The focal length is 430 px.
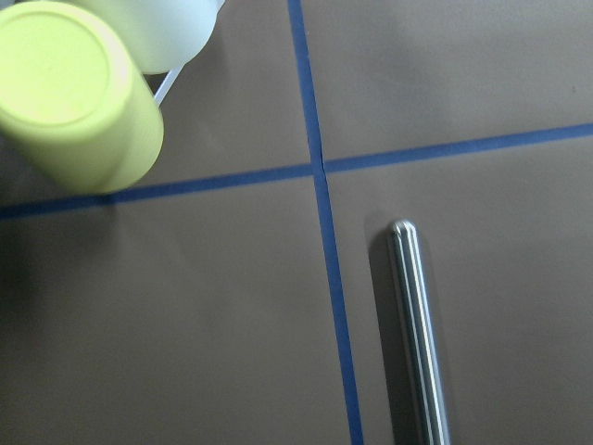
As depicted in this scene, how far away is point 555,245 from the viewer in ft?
1.098

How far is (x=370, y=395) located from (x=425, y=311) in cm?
8.0

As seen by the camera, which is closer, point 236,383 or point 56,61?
point 56,61

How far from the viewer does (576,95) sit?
33.1 cm

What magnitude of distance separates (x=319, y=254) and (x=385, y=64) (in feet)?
0.497

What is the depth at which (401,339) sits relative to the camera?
1.083 ft

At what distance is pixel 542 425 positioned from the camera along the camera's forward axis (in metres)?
0.340

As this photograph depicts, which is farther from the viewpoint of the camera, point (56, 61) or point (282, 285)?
point (282, 285)

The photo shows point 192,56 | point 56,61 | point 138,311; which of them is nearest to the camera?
point 56,61

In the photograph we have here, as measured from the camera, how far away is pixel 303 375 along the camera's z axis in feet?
1.080

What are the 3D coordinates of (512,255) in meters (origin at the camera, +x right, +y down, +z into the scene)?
(0.167, 0.023, 0.333)

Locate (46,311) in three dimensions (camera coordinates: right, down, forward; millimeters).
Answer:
(-185, 64, 319)

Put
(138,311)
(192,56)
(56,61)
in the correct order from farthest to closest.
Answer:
(138,311) > (192,56) > (56,61)

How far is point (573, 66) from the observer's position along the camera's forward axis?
33.0 cm

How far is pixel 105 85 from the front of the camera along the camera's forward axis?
0.545 feet

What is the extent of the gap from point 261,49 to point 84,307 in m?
0.232

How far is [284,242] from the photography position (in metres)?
0.325

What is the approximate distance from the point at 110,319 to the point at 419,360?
230mm

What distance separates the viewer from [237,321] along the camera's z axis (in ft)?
1.068

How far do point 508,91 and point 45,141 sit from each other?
12.33 inches

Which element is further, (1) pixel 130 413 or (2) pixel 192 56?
(1) pixel 130 413

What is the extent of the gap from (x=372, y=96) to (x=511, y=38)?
0.116 meters

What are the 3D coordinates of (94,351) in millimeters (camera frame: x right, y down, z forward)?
(-151, 95, 321)
